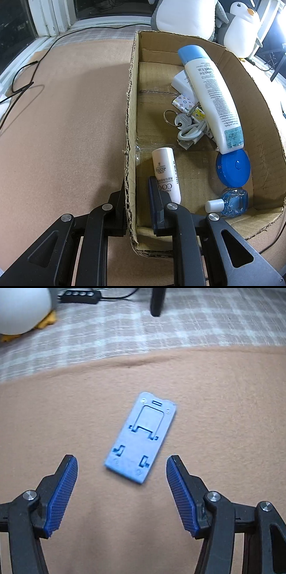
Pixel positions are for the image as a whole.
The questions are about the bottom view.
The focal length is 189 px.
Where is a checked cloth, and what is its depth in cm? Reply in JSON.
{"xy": [181, 326], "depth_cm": 20.5}
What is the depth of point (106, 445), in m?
0.170
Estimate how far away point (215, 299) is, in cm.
21.5
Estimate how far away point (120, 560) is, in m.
0.131
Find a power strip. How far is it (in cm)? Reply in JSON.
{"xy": [81, 297], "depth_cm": 24.3}
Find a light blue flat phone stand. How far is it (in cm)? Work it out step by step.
Location: (141, 438)
Edge pixels: (122, 475), (160, 398)
Apparent size = sqrt((160 - 122)^2 + (475 - 398)^2) = 86 px
Physical size: about 7.7 cm
Depth = focal length * physical size / apparent size = 189 * 7.7 / 86 = 16.9 cm
